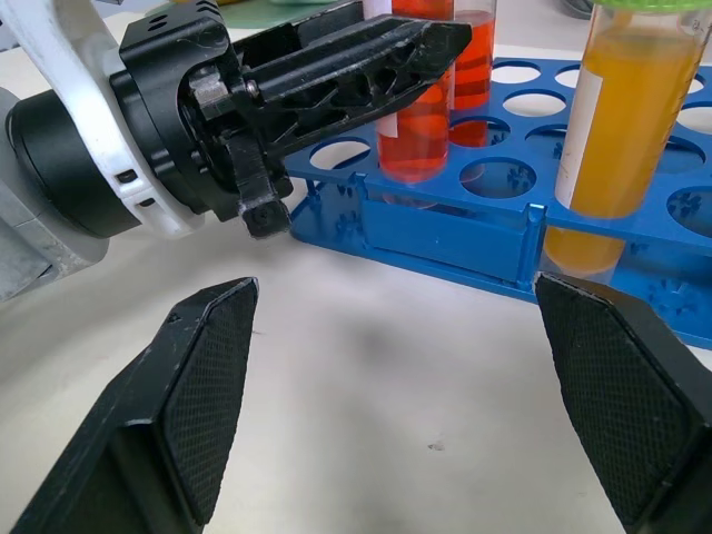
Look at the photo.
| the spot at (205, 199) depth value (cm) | 14.1 |
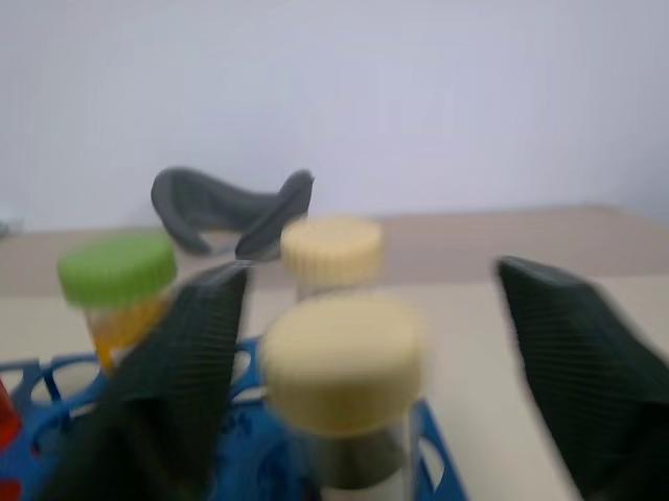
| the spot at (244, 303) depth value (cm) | 9.1 |
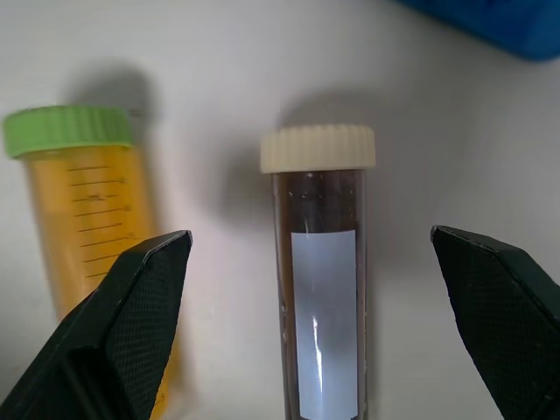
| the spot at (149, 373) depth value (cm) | 6.9 |
